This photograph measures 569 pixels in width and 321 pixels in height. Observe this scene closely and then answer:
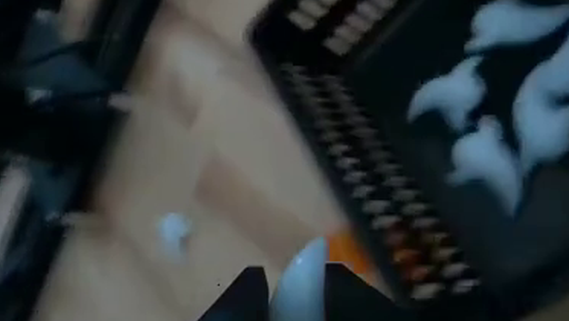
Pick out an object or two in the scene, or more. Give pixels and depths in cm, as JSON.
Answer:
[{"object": "small white trinket", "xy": [299, 312], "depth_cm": 10.3}]

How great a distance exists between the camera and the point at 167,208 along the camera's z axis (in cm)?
33.0

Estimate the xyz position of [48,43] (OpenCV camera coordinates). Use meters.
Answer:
(-0.233, -0.115, 0.485)

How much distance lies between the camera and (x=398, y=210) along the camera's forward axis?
190 millimetres

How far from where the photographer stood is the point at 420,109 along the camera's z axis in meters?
0.217

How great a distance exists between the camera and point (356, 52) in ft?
0.801

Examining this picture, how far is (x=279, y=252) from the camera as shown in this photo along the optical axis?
25.9 cm

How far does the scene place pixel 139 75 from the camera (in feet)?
1.278

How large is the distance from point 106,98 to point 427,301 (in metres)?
0.296

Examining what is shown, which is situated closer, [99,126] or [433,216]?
[433,216]

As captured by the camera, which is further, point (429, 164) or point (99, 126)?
point (99, 126)

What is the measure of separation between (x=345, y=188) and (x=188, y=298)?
159mm

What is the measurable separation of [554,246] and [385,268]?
0.063 meters

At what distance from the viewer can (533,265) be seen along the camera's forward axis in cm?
18.0

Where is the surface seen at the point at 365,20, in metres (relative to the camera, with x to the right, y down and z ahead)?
(0.036, -0.063, 0.236)

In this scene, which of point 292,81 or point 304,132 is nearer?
point 304,132

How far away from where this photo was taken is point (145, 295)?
1.074ft

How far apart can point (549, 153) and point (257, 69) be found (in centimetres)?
16.9
